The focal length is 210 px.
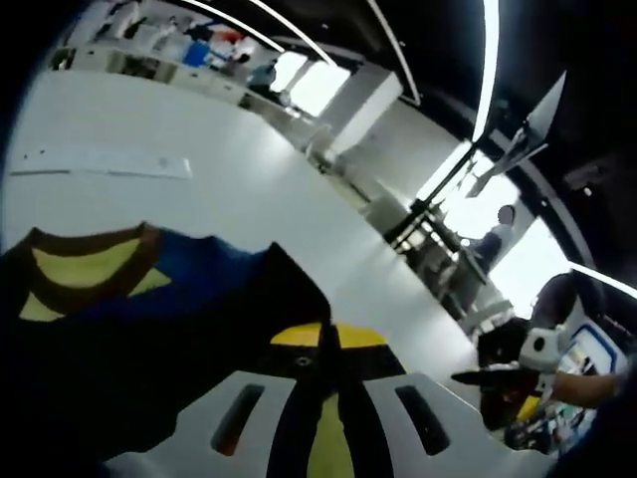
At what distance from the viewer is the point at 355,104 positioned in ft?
11.16

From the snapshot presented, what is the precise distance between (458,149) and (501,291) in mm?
2942

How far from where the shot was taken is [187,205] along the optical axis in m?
0.18

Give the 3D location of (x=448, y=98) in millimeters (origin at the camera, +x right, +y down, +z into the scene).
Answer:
(2171, -2440, 2736)

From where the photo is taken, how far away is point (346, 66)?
3790 millimetres

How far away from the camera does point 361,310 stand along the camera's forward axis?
24.5 cm

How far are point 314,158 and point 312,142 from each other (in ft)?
3.09

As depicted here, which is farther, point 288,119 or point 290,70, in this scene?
point 290,70

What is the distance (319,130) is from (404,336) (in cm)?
227.7

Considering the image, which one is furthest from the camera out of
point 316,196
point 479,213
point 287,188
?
point 479,213

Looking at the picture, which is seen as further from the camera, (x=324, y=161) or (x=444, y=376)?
(x=324, y=161)

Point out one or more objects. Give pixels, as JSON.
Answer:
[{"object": "garment", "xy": [149, 318]}]

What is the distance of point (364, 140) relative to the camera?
168.18 inches

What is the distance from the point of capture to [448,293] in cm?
142.1

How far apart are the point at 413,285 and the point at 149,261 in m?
0.46

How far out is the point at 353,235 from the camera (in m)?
0.42

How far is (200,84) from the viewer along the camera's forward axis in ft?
4.24

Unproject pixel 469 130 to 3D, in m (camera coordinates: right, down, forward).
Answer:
(2.863, -2.085, 3.171)
